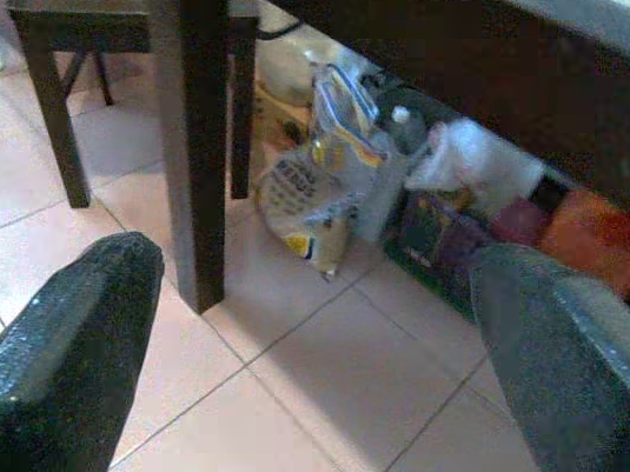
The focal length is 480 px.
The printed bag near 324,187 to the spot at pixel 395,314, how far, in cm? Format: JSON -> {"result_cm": 28.7}
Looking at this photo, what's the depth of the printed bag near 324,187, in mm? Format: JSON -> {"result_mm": 912}
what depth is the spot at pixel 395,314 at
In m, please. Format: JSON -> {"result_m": 0.954}
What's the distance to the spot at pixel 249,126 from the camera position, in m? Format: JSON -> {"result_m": 0.978}
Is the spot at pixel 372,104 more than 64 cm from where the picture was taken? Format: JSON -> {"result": true}
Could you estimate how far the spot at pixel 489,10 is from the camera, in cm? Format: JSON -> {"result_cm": 24.6}
